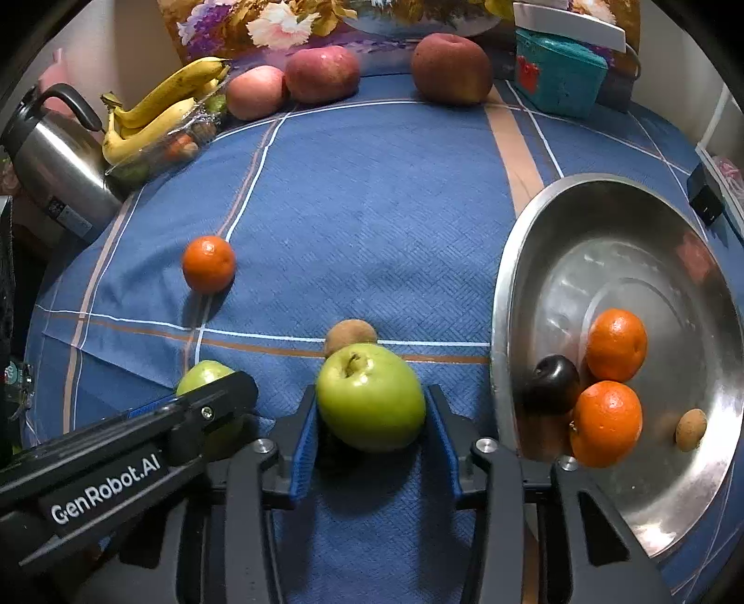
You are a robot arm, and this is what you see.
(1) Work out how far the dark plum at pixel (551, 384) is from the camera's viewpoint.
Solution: 10.2 centimetres
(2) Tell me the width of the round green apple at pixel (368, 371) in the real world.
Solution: 3.8 centimetres
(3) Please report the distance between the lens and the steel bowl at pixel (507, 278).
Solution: 10.8 centimetres
